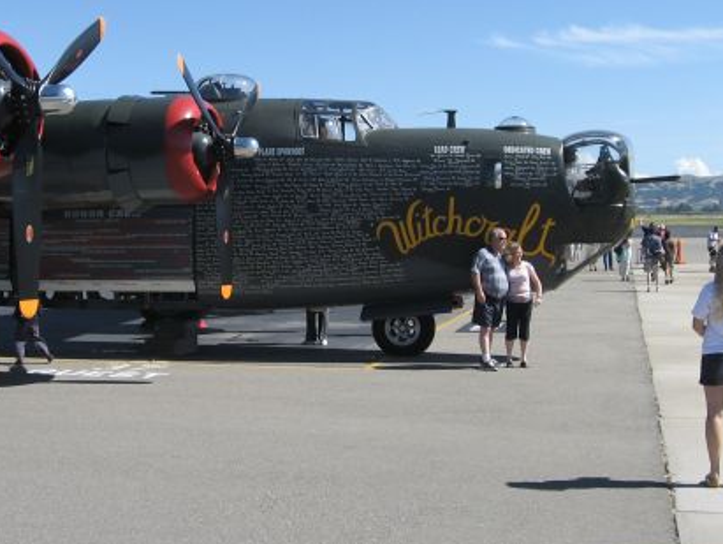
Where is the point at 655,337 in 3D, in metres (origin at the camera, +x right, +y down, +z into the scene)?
(4.94, 1.08, 17.30)

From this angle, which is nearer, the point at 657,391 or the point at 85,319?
the point at 657,391

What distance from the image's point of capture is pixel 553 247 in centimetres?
1397

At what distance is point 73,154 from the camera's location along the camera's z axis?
13.2 m

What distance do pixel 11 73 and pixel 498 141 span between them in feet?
22.3

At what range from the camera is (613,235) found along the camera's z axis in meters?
14.0

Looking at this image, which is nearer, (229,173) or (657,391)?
(657,391)

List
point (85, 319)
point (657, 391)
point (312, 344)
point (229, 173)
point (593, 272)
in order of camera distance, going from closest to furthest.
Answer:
point (657, 391) < point (229, 173) < point (312, 344) < point (85, 319) < point (593, 272)

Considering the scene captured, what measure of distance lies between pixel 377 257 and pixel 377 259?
2 cm

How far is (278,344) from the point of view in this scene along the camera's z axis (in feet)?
55.1

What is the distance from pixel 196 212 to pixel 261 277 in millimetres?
1321

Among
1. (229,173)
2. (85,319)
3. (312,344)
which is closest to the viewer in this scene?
(229,173)

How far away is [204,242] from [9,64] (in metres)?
4.60

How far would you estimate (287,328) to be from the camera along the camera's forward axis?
65.0 feet

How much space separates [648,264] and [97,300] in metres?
20.4

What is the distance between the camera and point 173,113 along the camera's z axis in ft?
43.6

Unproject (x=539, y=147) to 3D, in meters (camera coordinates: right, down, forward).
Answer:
(2.46, -1.74, 13.98)

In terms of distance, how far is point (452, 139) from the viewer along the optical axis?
14.0 metres

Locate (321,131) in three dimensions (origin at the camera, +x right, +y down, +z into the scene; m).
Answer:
(-0.57, -2.00, 14.15)

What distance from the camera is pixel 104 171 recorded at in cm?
1324

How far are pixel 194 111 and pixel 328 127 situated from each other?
1.92 m

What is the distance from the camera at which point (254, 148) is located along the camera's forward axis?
536 inches

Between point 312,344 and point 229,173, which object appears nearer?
point 229,173
